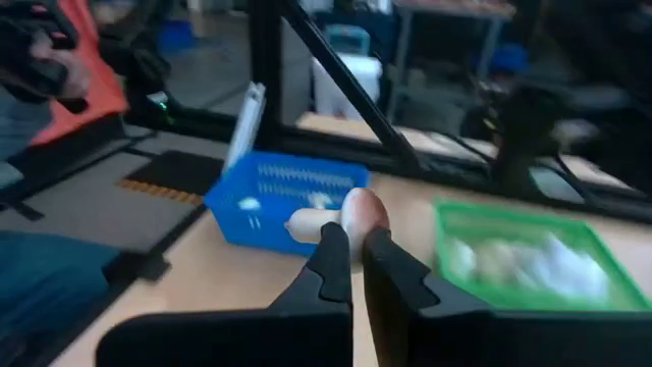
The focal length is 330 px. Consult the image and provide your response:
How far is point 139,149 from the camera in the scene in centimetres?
227.7

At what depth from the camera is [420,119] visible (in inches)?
108.68

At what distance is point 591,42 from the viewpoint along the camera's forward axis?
0.24m

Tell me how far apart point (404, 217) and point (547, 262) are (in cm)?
17.8

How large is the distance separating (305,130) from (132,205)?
158.8 centimetres

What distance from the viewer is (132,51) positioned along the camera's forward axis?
1.679 feet

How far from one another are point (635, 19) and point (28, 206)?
7.604ft

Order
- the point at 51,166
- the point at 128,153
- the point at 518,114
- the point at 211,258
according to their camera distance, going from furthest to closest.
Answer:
the point at 128,153
the point at 51,166
the point at 518,114
the point at 211,258

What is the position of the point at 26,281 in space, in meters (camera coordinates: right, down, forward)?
(-0.504, 0.163, 0.549)

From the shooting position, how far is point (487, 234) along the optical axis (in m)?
0.35

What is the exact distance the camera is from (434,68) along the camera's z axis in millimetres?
2742

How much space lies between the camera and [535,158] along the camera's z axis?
0.42 meters

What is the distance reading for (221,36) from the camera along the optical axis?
3.81 m

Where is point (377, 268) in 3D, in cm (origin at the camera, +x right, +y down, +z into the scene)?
(1.2, 2.0, 7.9)

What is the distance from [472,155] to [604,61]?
1.088ft

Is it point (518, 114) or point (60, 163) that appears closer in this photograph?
point (518, 114)

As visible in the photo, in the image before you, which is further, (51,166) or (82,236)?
(51,166)
